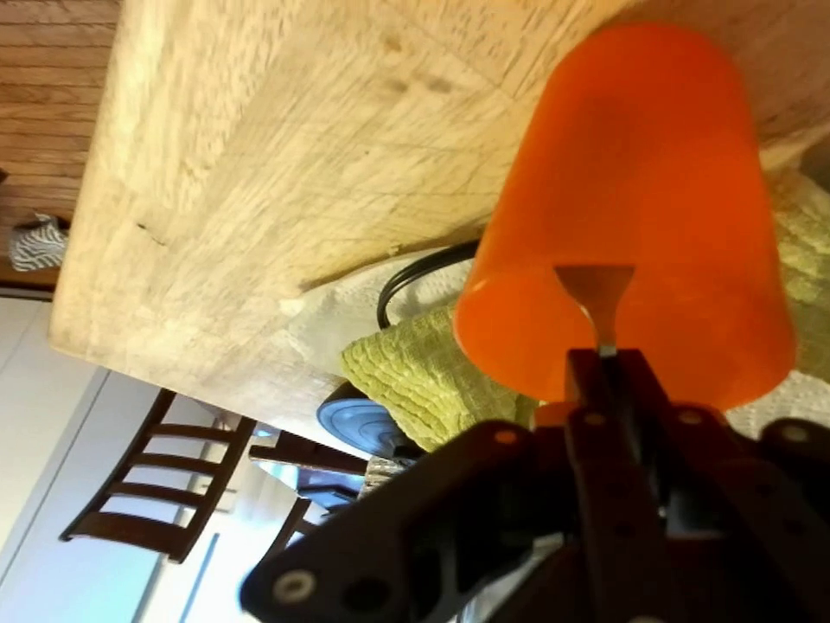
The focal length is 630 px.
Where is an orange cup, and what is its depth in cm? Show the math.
Position in the image: (635, 191)
Opposite edges: (497, 207), (772, 220)
Apparent span = √((772 - 497)² + (220 - 207)²) = 275 px
Real span ≈ 6.5 cm
Depth = focal length · real span / apparent span = 630 · 6.5 / 275 = 14.9 cm
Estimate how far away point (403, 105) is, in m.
0.21
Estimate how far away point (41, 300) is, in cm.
259.3
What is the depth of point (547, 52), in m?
0.18
